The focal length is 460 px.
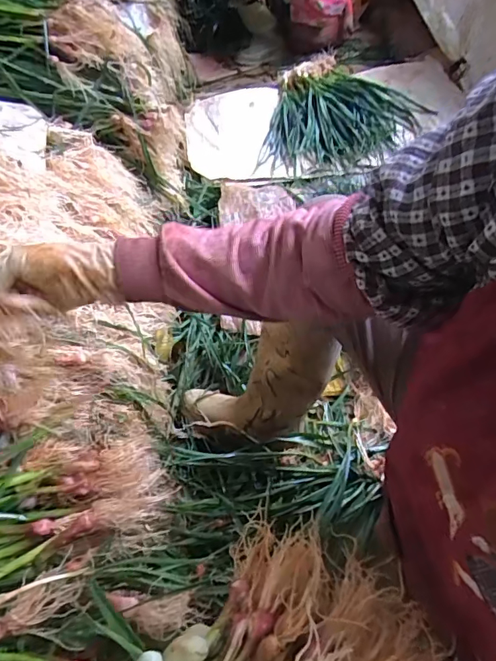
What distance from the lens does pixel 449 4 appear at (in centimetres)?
135.6

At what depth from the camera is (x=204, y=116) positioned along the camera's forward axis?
1541 millimetres

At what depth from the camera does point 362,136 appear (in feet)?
4.436

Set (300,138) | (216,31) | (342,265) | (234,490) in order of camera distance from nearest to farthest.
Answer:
1. (342,265)
2. (234,490)
3. (300,138)
4. (216,31)

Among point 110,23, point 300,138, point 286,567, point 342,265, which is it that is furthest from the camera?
point 300,138

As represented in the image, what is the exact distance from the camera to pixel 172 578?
520mm

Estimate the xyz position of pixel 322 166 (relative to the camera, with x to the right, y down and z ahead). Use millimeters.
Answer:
(211, -467, 1313)

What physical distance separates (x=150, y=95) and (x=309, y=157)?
584 millimetres

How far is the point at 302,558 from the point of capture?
316 mm

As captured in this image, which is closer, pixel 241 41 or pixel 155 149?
pixel 155 149

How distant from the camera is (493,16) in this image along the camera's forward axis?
1.337 meters

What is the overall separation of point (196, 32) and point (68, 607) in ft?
6.697

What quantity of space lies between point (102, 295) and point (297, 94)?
4.489ft

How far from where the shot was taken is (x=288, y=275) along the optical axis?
394 mm

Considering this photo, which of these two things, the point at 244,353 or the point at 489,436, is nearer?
the point at 489,436

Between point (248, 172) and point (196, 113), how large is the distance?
0.920 feet

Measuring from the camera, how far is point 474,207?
0.241 metres

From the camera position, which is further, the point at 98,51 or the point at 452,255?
the point at 98,51

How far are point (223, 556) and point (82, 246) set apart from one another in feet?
1.521

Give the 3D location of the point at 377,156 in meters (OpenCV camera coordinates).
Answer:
(0.369, -0.496, 1.320)

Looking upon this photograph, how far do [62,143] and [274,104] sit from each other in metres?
1.036

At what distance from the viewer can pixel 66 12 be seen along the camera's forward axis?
2.643ft

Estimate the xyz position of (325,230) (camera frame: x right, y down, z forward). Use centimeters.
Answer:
(6.0, -7.8, 35.8)
